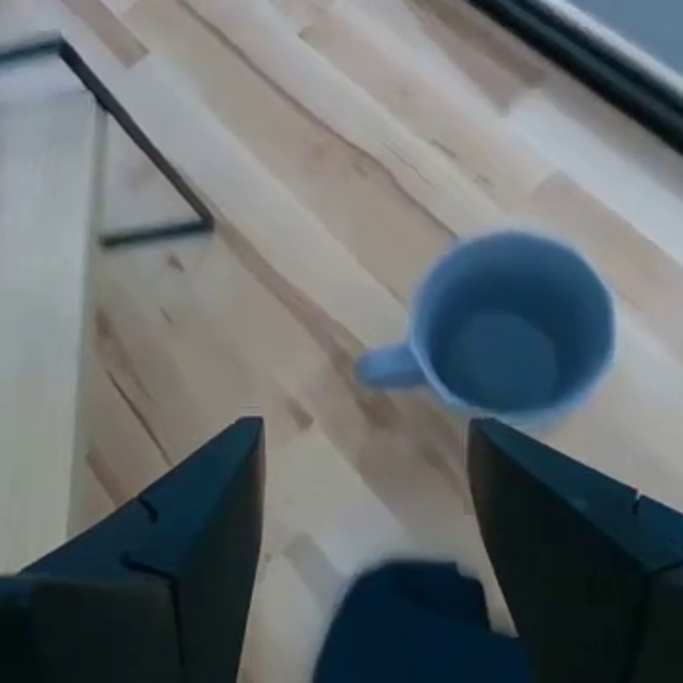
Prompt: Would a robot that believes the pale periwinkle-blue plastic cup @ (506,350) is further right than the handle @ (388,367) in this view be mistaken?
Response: no

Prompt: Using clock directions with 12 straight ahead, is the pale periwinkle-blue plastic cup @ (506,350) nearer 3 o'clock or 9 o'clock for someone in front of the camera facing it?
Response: 9 o'clock

